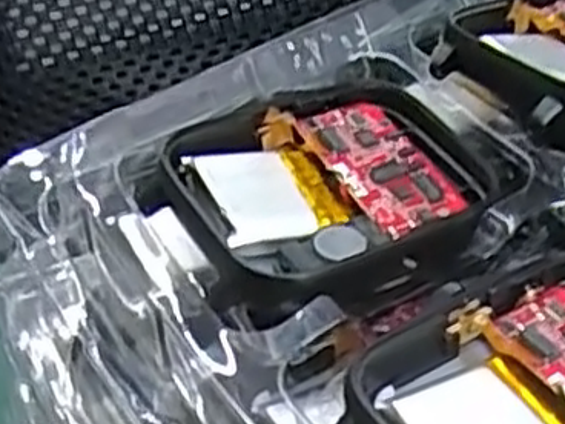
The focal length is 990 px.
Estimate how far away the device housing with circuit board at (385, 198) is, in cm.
14.3
